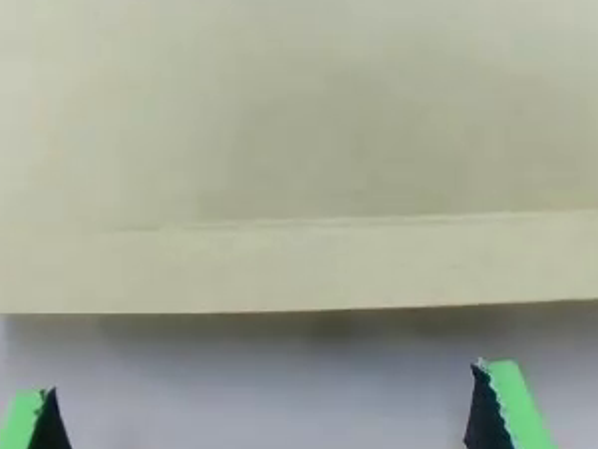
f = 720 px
1. What's the camera's distance to the spot at (565, 372)? Answer in cm. No need to be exact.
Its depth is about 19 centimeters.
2. Distance between the spot at (561, 416) and the spot at (553, 6) please
Answer in cm. No need to be exact.
About 11 centimeters, straight-line.
3. From where the camera stands, is the spot at (553, 6) or the spot at (423, 348) closer?
The spot at (553, 6) is in front.
4. What's the spatial distance between the spot at (40, 90) and the spot at (423, 348)? Answer in cm. No need to be exact.
Just about 12 centimeters.
